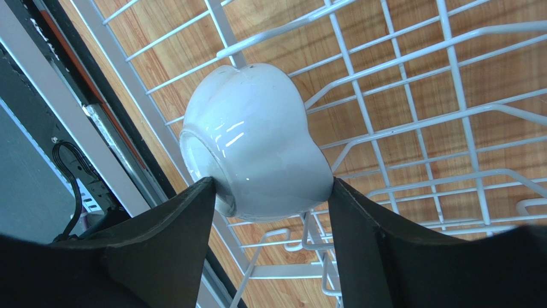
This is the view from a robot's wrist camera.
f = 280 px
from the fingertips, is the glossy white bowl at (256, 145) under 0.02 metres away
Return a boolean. False
